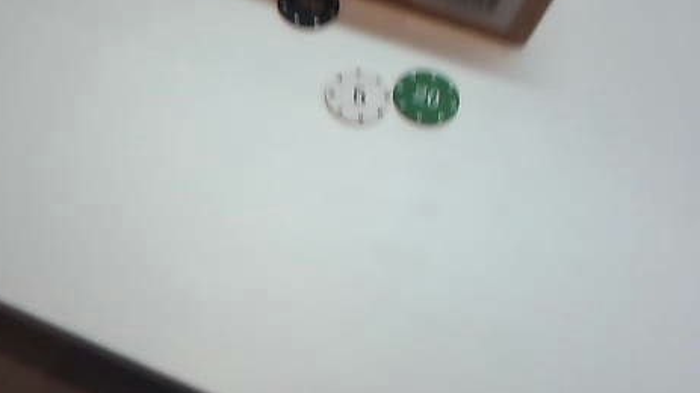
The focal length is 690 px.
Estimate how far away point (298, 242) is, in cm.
35.3
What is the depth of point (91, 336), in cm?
32.4
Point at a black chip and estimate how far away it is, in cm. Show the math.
Position in the image: (309, 3)
Opposite edges: (277, 3), (339, 3)
Apparent size = 339 - 277 = 62 px
Actual size: about 3.9 cm
Distance = focal length * actual size / apparent size = 690 * 3.9 / 62 = 43.4 cm
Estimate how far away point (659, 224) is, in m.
0.373
